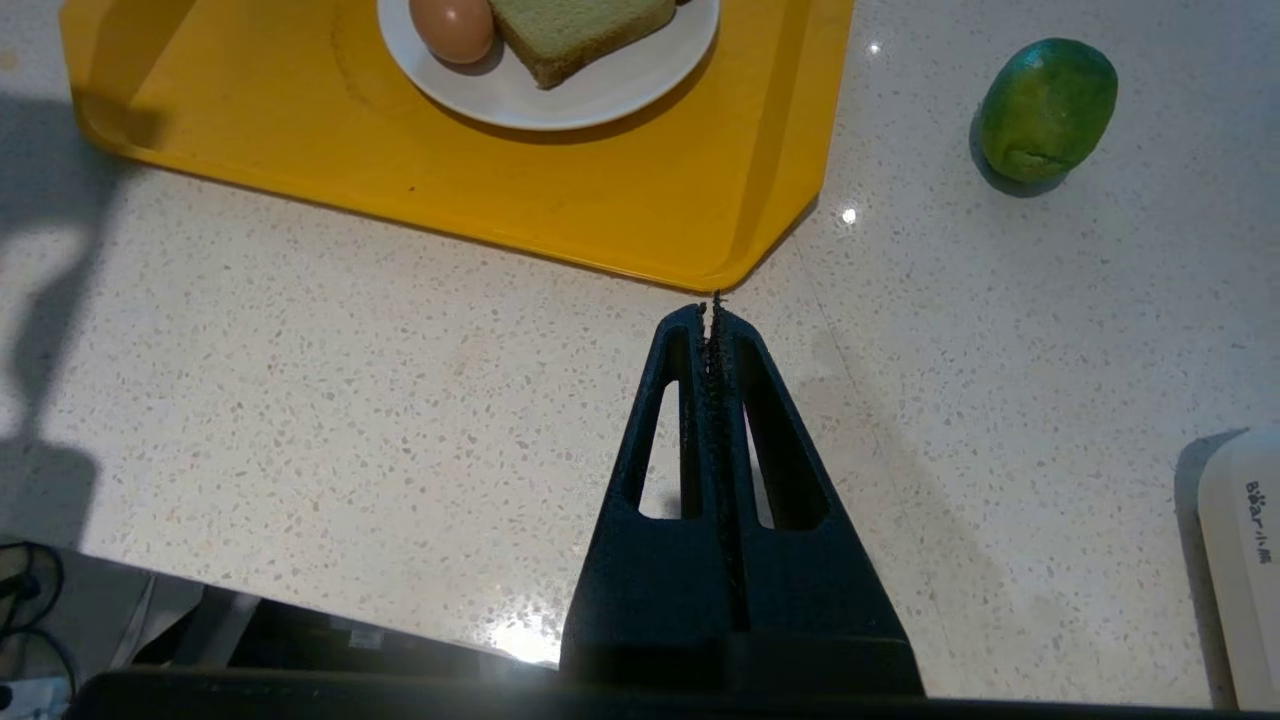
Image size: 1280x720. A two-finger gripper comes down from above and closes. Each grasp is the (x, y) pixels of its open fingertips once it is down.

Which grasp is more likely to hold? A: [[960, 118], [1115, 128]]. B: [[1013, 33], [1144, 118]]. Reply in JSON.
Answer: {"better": "A", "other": "slips"}

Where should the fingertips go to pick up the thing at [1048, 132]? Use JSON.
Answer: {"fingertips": [[973, 73], [1105, 165]]}

